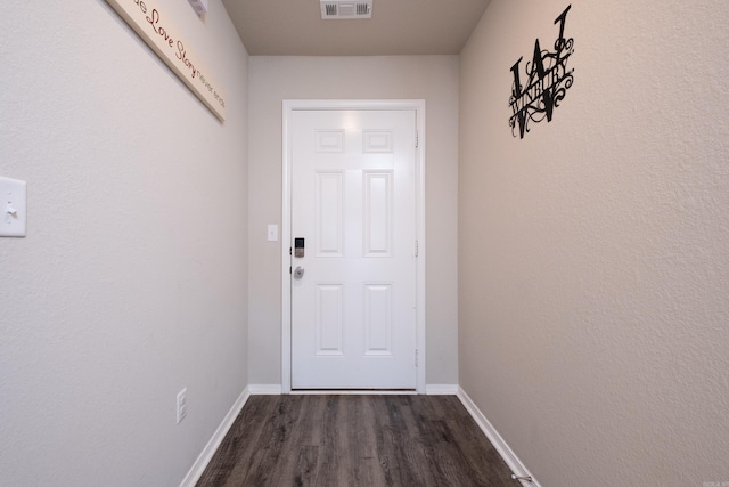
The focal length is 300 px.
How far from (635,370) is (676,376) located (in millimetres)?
107

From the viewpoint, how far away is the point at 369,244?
2.22 metres

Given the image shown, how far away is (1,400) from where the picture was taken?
627 millimetres

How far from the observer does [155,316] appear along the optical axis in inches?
43.9

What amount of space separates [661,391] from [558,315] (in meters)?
0.40

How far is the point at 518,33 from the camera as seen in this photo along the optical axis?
1.45 metres

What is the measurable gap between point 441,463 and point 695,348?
122 centimetres

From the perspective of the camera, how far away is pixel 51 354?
73cm

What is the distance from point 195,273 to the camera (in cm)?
140

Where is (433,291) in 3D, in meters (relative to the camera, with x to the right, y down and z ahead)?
(0.50, 0.35, 2.21)

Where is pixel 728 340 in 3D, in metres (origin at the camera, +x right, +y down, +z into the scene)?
(0.77, 0.20, 0.64)

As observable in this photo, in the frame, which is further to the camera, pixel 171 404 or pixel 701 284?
pixel 171 404

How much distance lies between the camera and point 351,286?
222cm

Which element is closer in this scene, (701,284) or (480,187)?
(701,284)

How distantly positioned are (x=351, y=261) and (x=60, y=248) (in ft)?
5.27

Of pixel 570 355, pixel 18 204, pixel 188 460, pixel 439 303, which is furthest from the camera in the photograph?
pixel 439 303

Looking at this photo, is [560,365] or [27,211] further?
[560,365]

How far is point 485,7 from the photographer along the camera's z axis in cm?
177

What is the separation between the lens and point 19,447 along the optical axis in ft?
2.16

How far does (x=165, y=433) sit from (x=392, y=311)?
144cm

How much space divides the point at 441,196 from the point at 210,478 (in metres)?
2.07

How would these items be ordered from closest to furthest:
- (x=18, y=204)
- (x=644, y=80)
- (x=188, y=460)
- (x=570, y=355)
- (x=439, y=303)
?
(x=18, y=204), (x=644, y=80), (x=570, y=355), (x=188, y=460), (x=439, y=303)

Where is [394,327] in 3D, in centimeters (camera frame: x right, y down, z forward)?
(22, 61, 221)
